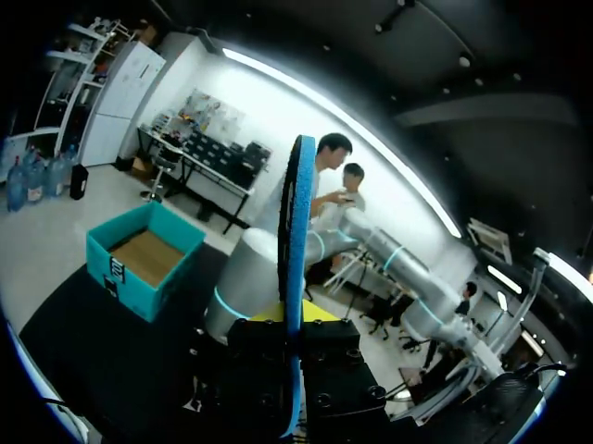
how far the teal box near column 140, row 268 from the blue insole near column 295, row 278
In meters, please. Round it. Return JSON. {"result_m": 0.7}
Which is farther from the spot the photo was taken from, the teal box near column 140, row 268 or the surface at column 384, row 97? Return JSON. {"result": "surface at column 384, row 97"}
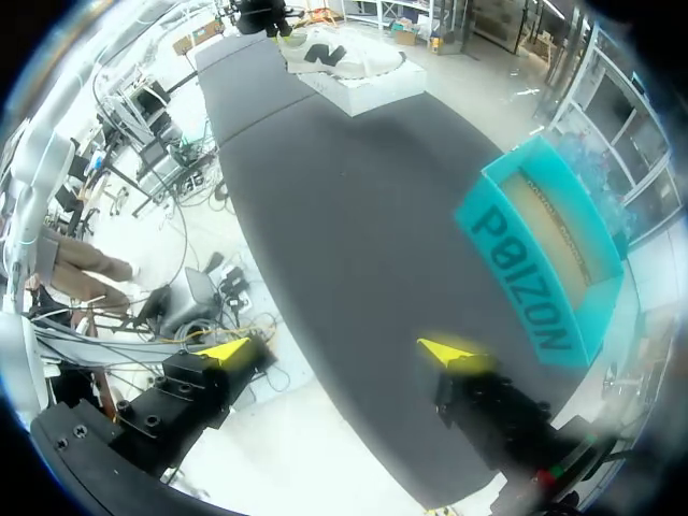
how far the surface at column 496, row 245 from the surface at column 332, row 294
In meters, please. Round it. Return JSON. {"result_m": 0.3}
Which is farther from the spot the photo was taken from, the surface at column 420, row 258 or the surface at column 238, row 420? Return JSON. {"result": "surface at column 238, row 420"}
